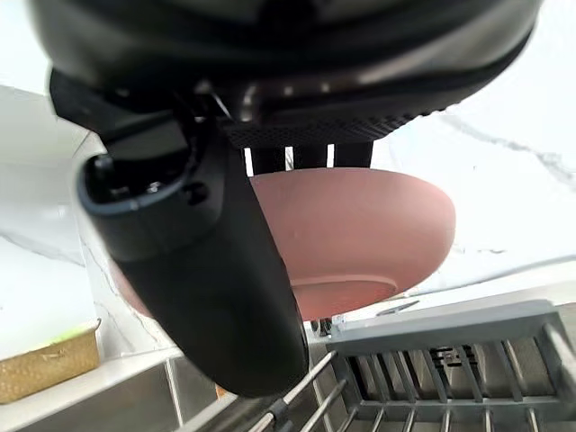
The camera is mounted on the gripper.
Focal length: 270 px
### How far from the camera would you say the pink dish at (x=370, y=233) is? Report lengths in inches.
3.0 inches

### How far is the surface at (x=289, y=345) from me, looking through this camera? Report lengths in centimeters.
7.5 centimeters

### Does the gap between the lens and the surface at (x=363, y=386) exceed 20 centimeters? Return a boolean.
true

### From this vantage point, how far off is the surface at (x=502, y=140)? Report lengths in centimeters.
33.0 centimeters

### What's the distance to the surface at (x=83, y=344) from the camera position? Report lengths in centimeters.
80.5 centimeters

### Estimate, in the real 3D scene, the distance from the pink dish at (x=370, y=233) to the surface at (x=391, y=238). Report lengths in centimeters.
0.7 centimeters

